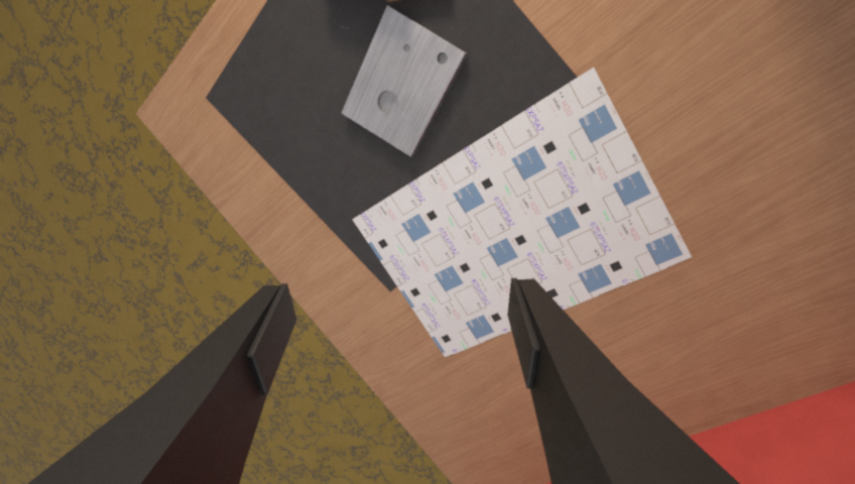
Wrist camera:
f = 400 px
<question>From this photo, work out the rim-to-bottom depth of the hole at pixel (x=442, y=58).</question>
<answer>0.009 meters.</answer>
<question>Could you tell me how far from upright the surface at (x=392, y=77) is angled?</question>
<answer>90°.</answer>
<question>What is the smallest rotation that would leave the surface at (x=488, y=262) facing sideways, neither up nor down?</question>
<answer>90°.</answer>
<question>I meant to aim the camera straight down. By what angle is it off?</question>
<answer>25°.</answer>
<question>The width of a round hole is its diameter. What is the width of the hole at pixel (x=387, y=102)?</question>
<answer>0.023 meters.</answer>
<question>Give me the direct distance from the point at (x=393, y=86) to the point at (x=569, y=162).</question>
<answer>0.190 meters.</answer>
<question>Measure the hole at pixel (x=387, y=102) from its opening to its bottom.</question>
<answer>0.006 meters.</answer>
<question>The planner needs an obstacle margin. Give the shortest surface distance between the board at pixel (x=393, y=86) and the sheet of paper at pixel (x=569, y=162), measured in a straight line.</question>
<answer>0.023 meters.</answer>
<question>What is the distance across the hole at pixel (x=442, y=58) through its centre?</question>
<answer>0.010 meters.</answer>
